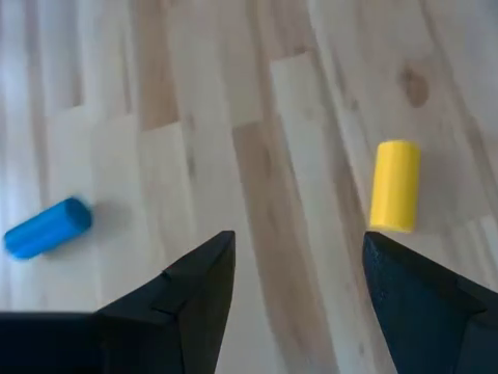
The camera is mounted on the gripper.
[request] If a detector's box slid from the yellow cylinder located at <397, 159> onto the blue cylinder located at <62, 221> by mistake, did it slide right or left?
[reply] Left
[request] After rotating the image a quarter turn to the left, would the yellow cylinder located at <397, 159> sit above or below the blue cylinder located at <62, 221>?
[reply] Above
